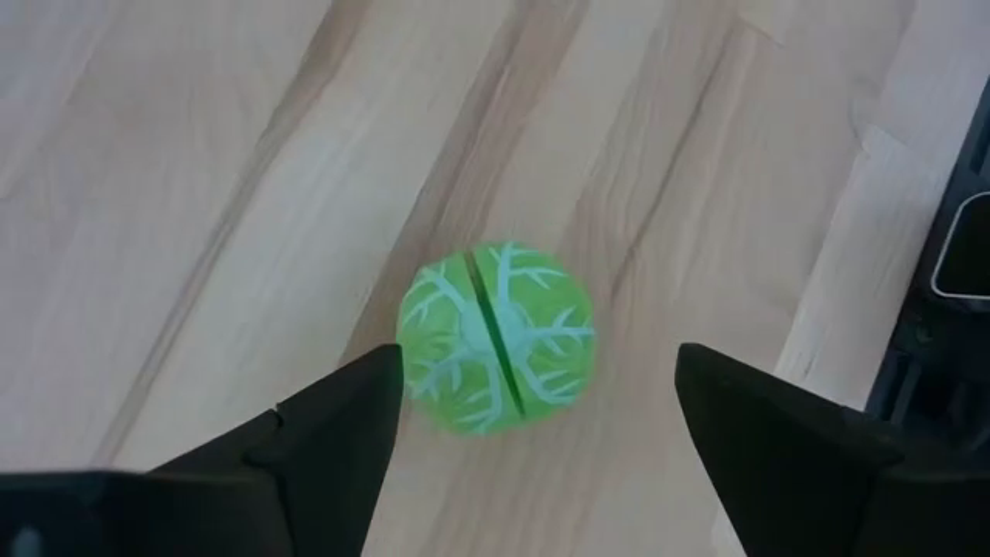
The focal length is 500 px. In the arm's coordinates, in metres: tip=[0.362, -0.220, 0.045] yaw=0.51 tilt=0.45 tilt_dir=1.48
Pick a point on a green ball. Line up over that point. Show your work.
Green ball: pixel (495, 359)
Going straight down, the gripper lands at: (533, 365)
Gap right in the image ~ -0.008 m
Gap up in the image ~ 0.001 m
Image right, in the arm's axes = (cos(yaw), sin(yaw)) = (cos(0.51), sin(0.51)) = (0.873, 0.488)
Image up, in the arm's axes = (-sin(yaw), cos(yaw)) = (-0.488, 0.873)
Move = gap right * image right + gap up * image up = -0.008 * (0.873, 0.488) + 0.001 * (-0.488, 0.873) = (-0.007, -0.003) m
New position = tip + move = (0.362, -0.220) + (-0.007, -0.003) = (0.355, -0.223) m
Length of the move = sqrt((-0.007)**2 + (-0.003)**2) = 0.008 m
Lined up before moving (within 0.02 m)? 0.008 < 0.02, so yes
